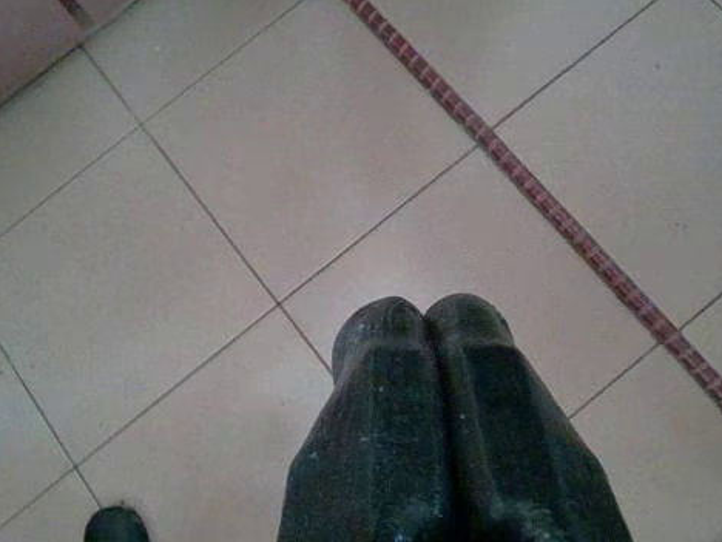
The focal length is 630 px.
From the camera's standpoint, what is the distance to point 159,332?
0.72 m

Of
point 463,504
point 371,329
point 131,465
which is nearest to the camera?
point 463,504

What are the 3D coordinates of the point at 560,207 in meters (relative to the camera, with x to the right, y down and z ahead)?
(0.226, -0.072, 0.699)

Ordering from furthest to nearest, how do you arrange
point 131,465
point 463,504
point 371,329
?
1. point 131,465
2. point 371,329
3. point 463,504

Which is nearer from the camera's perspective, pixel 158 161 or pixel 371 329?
pixel 371 329

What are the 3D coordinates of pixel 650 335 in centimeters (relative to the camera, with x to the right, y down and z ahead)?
(31.2, 7.0, 65.9)

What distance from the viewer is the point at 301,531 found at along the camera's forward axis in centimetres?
5.7

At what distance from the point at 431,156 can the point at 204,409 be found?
0.39 metres

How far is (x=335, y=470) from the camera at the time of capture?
60 millimetres

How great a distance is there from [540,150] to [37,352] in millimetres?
641

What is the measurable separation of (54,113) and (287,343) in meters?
0.44

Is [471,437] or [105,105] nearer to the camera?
[471,437]

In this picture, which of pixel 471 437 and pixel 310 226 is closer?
pixel 471 437

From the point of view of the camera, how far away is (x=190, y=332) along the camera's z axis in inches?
28.30

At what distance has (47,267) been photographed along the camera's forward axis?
0.76 m

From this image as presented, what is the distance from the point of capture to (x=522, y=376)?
0.07m

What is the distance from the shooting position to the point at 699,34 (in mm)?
728

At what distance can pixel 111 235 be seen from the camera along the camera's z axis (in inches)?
29.86

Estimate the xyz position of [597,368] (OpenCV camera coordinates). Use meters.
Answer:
(0.256, 0.105, 0.662)

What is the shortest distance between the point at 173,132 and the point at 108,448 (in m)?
0.39

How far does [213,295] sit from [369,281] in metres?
0.18

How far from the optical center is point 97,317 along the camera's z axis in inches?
29.02

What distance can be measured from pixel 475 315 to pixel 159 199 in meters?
0.73
